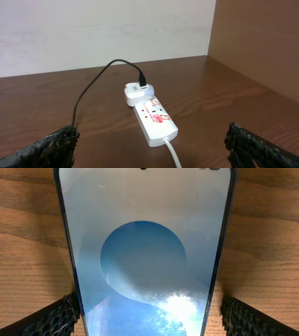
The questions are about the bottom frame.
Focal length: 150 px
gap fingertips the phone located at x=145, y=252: 40 millimetres
